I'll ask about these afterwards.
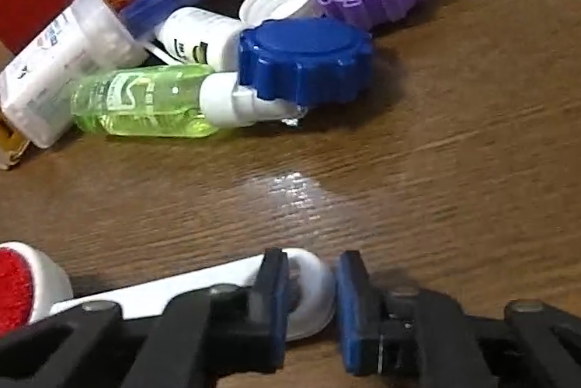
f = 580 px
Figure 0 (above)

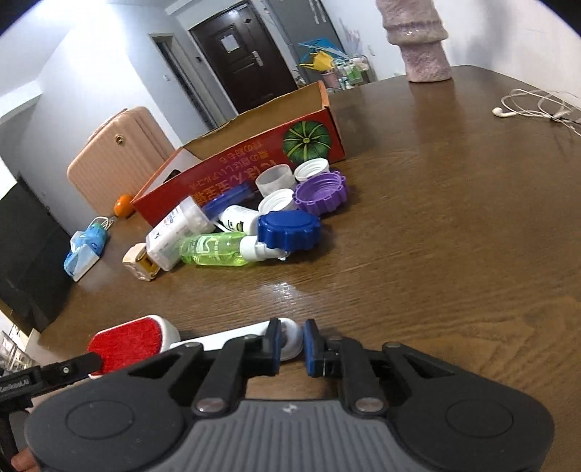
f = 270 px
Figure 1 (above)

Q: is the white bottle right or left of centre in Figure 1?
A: left
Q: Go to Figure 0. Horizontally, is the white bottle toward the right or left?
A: left
